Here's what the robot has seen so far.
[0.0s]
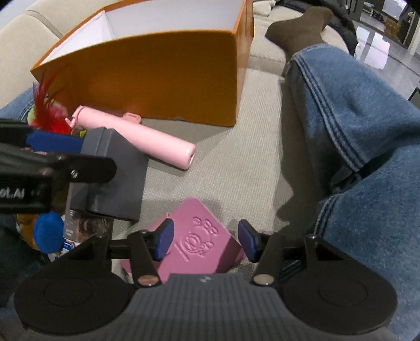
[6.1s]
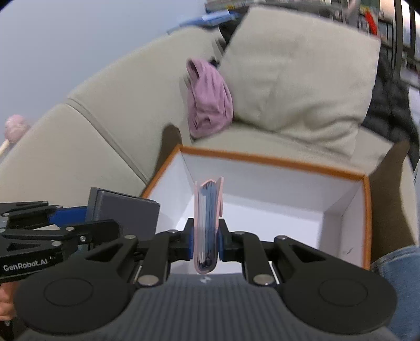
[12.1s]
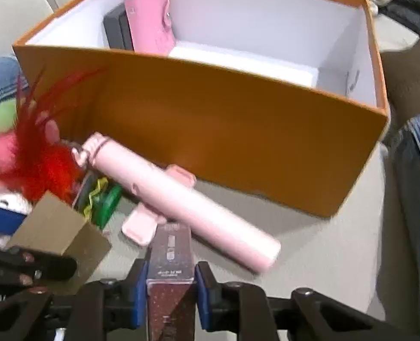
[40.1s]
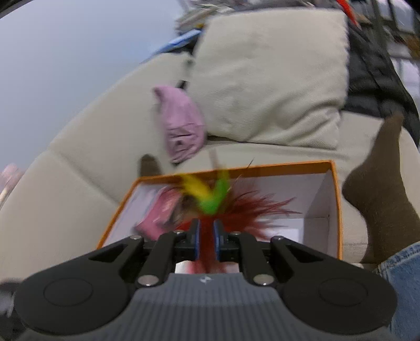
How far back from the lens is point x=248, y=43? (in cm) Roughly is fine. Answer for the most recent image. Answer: About 37 cm
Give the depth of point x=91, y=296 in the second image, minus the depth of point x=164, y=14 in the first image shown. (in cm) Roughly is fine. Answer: -18 cm
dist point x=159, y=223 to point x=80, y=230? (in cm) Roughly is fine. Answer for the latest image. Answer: About 21 cm
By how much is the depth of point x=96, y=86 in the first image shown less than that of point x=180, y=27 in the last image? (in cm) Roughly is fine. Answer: 64 cm
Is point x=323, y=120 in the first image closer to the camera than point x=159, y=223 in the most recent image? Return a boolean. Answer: True
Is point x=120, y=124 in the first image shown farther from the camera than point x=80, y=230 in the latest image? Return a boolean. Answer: False
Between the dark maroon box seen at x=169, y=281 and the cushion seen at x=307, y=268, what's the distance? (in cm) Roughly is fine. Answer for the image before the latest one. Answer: About 15 cm
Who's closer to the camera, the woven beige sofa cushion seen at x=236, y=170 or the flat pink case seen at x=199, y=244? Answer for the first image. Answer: The flat pink case
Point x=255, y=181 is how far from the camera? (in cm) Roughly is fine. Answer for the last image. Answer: About 23 cm
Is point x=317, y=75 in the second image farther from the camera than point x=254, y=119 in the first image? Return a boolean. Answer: True
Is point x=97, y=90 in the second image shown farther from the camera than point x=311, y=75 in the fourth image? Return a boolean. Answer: True
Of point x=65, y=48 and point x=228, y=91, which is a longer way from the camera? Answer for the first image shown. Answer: Point x=65, y=48
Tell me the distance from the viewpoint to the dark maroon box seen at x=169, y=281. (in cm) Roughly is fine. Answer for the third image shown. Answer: About 11 cm
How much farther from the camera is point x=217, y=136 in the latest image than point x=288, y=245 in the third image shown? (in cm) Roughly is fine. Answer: 25 cm
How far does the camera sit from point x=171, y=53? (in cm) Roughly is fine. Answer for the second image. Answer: About 45 cm
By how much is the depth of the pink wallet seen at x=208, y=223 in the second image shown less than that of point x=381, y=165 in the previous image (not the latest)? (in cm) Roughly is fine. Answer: 18 cm
